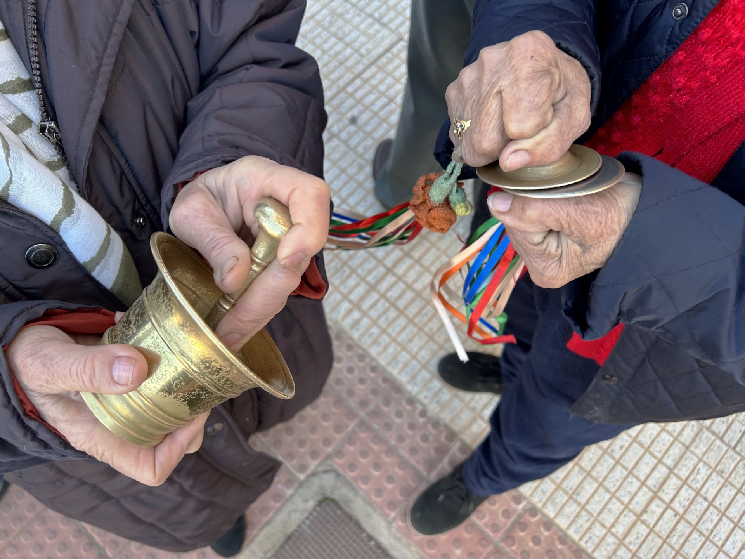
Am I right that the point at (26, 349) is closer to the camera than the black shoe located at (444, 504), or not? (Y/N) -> Y.
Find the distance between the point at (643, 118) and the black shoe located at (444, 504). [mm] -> 807 millimetres.
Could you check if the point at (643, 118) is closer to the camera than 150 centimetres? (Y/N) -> Y.
